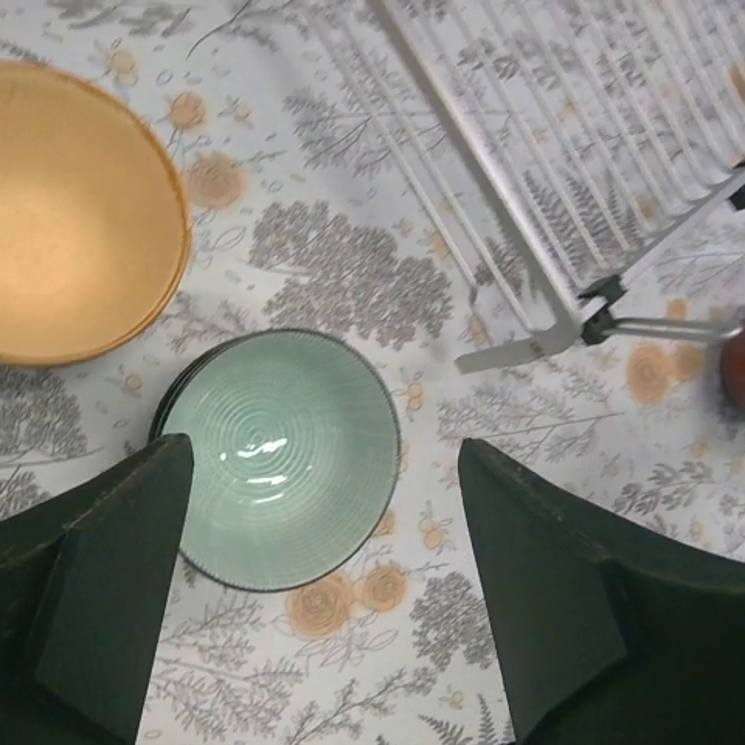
If someone blew on the tan bowl at pixel <19, 216> from the side facing the middle of the photo, which way would it drift in the image, left or right?
[A] right
[B] left
=> [B] left
Splitting the image down the middle and listing items per half, on which half's list, right or left, does the tan bowl at pixel <19, 216> appear?
[A] left
[B] right
=> [A] left
